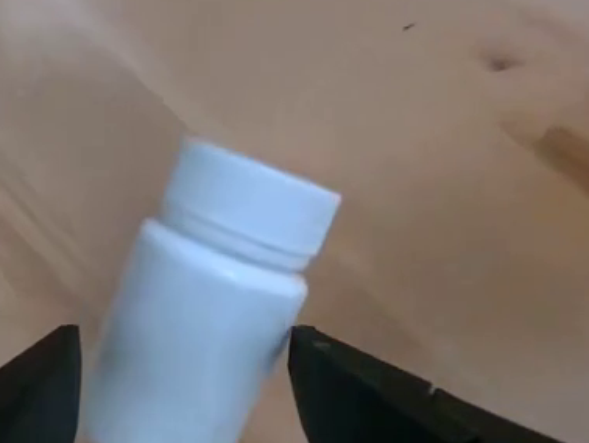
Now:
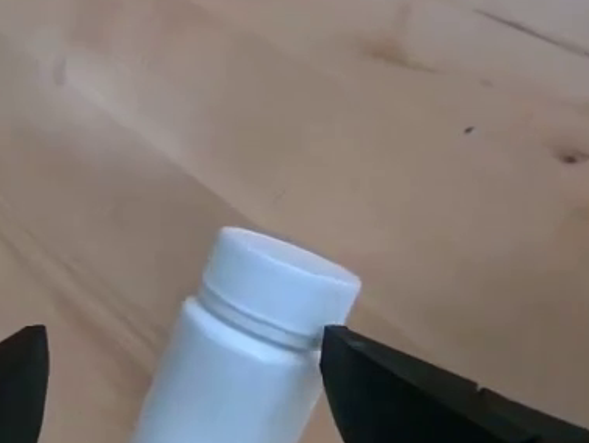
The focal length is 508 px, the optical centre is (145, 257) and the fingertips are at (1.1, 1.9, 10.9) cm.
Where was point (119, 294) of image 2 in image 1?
[26, 180]
